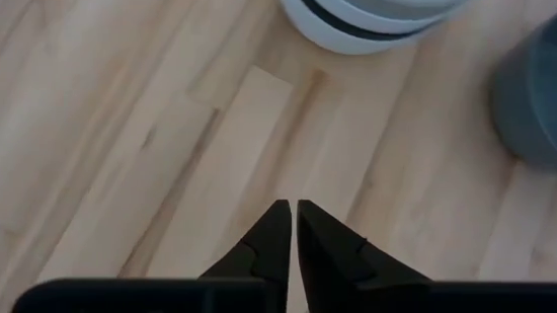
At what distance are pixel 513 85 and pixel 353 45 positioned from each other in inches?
5.93

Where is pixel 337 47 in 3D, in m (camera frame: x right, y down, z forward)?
(0.049, -0.091, 0.276)

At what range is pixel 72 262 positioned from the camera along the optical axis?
24.6 cm

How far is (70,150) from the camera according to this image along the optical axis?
25.6 centimetres

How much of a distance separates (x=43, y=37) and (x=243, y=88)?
0.169m

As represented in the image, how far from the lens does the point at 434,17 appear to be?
225 millimetres

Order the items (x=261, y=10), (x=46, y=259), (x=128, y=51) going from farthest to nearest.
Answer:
(x=261, y=10) > (x=128, y=51) > (x=46, y=259)

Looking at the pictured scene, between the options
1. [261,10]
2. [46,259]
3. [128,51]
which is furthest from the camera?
[261,10]

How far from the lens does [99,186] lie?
257mm

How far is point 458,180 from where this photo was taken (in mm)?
314

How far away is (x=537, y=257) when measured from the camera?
0.320 metres

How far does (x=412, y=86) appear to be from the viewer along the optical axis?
317 mm

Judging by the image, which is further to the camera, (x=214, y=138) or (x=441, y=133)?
(x=441, y=133)

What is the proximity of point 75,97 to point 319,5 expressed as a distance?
205 mm

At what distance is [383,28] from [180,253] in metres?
0.229

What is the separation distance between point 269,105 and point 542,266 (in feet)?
1.000

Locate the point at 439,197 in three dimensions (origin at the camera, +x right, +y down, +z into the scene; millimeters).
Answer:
(150, 38, 308)

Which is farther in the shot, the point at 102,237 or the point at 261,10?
the point at 261,10

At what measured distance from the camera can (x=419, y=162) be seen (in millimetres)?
309

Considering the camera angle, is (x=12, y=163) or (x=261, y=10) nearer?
(x=12, y=163)

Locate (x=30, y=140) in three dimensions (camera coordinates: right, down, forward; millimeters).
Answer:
(-196, -13, 252)

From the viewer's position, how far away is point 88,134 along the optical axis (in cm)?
26.0

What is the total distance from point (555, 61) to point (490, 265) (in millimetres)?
222
